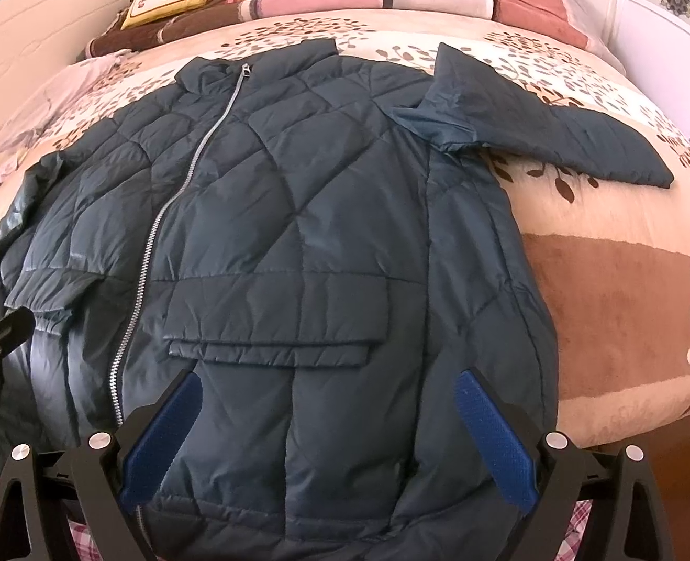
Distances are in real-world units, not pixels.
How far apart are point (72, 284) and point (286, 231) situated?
0.174 metres

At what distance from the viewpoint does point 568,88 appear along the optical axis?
40.8 cm

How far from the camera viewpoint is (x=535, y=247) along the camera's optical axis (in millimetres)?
227

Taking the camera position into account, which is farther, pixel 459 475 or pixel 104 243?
pixel 104 243

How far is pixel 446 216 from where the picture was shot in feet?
0.724

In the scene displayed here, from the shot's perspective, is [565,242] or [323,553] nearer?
[323,553]

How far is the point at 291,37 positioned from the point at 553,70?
0.557 meters

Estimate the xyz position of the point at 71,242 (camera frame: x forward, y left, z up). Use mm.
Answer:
(213, 246, 36)

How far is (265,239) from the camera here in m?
0.210

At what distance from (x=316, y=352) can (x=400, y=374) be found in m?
0.047

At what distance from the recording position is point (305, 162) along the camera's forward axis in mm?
245

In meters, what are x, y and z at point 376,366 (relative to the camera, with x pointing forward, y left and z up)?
(0.170, -0.017, -0.046)

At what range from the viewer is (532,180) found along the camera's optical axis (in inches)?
10.48

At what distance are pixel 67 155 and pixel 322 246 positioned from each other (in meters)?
0.395

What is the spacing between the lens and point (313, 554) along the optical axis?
136 mm

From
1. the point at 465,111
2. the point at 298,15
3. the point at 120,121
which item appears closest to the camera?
the point at 465,111

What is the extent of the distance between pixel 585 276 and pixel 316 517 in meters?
0.260

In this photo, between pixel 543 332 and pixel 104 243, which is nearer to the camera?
pixel 543 332

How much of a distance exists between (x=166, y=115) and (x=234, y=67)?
15.2 centimetres

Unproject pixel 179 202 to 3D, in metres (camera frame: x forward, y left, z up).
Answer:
(0.234, 0.134, 0.064)

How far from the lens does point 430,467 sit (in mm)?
147

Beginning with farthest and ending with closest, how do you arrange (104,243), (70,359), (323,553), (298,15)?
(298,15)
(104,243)
(70,359)
(323,553)

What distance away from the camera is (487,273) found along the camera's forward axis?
0.195m
